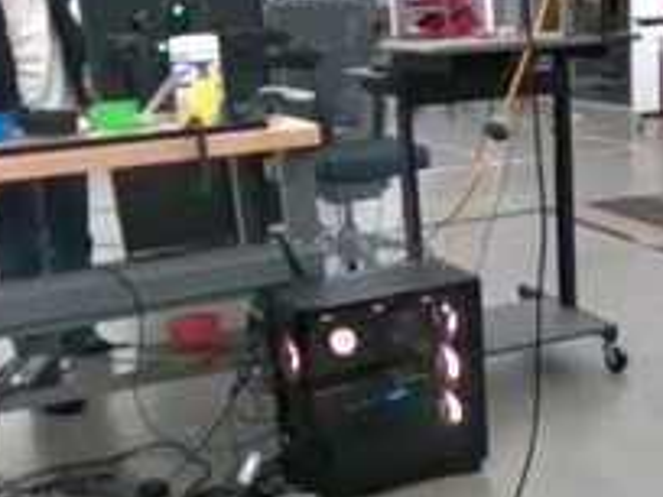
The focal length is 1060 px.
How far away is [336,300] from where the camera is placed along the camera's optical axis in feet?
6.55

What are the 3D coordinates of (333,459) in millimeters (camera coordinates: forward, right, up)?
(1989, 8, -402)

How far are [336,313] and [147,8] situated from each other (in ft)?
4.45

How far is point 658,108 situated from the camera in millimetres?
4815

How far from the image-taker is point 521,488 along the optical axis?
1917 mm

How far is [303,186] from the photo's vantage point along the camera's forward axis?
2.09m

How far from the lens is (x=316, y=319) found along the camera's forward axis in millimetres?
2034

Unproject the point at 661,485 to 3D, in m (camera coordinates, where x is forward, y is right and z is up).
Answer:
(1.855, 0.610, -0.438)

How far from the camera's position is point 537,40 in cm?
227.9

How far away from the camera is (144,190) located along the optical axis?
9.968 feet

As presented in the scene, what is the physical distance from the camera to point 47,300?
5.823 feet

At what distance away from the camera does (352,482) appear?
200.7cm

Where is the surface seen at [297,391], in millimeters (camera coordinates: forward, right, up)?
(2019, -59, -275)

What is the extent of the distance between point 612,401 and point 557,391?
135 millimetres
